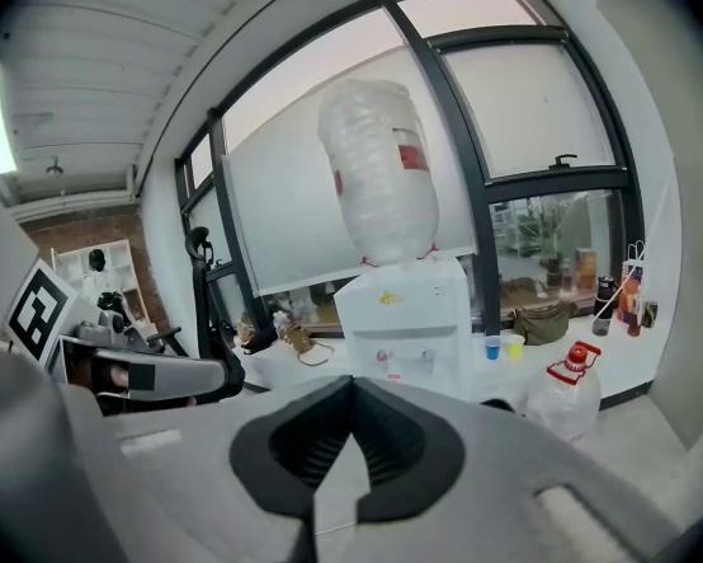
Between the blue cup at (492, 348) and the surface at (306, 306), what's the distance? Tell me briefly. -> About 1.21 m, straight-line.
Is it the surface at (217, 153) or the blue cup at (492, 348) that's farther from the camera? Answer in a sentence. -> The surface at (217, 153) lies farther out.
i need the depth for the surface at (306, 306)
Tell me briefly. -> Looks like 1.44 m.
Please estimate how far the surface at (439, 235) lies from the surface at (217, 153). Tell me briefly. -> Estimated: 1.89 m.
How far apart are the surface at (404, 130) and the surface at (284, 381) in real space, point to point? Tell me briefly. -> Approximately 1.41 m.
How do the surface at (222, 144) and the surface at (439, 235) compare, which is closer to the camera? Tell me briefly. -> the surface at (439, 235)
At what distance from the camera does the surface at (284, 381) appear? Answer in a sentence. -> Its depth is about 1.16 m.
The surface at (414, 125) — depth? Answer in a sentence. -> It's 0.38 m away.
